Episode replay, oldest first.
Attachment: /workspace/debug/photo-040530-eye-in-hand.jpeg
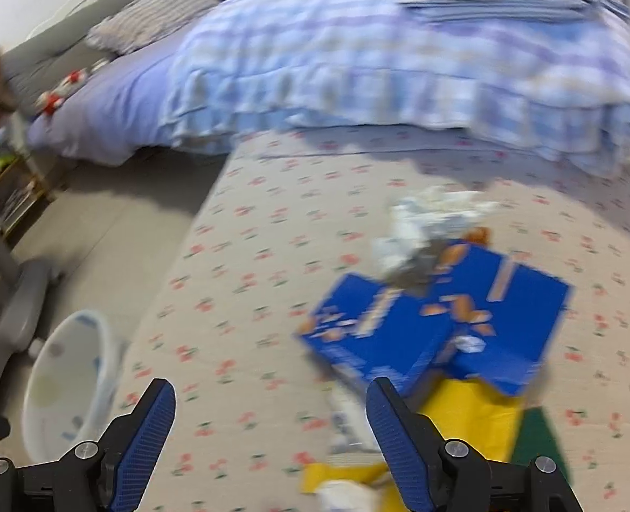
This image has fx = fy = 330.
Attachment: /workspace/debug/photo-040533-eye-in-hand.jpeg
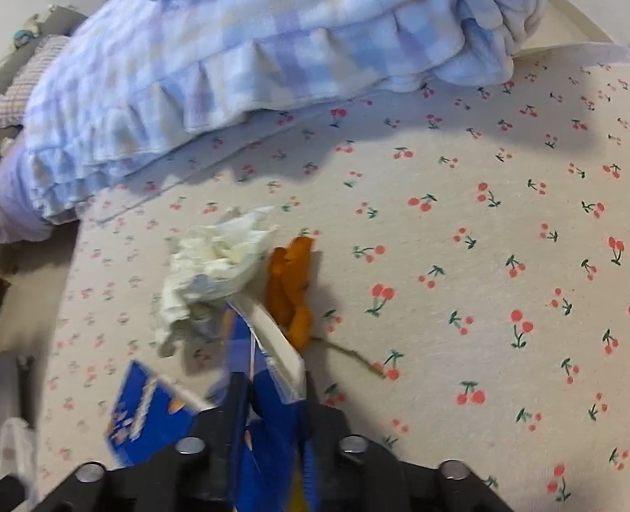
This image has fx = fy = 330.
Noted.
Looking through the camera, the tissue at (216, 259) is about 16.0 centimeters away.
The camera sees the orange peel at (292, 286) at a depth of 17.6 centimeters.
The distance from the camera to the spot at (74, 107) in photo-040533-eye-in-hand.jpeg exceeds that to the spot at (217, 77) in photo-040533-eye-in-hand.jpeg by 8.5 centimeters.
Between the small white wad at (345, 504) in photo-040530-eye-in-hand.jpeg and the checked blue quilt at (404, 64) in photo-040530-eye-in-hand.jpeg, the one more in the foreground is the small white wad.
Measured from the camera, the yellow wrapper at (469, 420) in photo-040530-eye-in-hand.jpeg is 15.0 centimeters away.
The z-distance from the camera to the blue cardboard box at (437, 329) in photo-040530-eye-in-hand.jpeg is 16.7 centimeters.
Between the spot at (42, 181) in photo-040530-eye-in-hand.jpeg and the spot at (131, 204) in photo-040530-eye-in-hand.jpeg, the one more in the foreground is the spot at (131, 204) in photo-040530-eye-in-hand.jpeg.
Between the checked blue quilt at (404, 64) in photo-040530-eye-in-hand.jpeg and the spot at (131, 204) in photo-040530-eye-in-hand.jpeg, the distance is 100.4 centimeters.
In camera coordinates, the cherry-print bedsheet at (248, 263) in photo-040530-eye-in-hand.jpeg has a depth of 29.2 centimeters.
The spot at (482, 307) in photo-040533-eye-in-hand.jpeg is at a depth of 15.1 centimeters.
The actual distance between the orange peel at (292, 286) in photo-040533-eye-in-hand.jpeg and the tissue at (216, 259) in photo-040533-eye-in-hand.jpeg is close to 4.3 centimeters.
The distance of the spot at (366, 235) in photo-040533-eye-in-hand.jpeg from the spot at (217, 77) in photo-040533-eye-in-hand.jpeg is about 15.1 centimeters.
